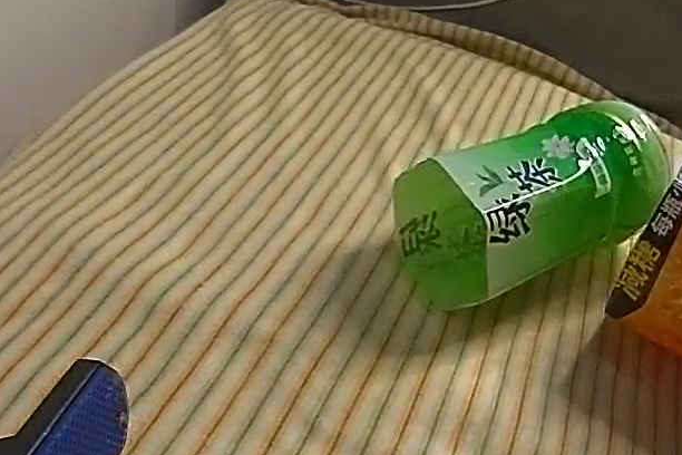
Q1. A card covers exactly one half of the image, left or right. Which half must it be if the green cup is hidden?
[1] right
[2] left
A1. 1

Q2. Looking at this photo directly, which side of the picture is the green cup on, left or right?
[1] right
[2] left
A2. 1

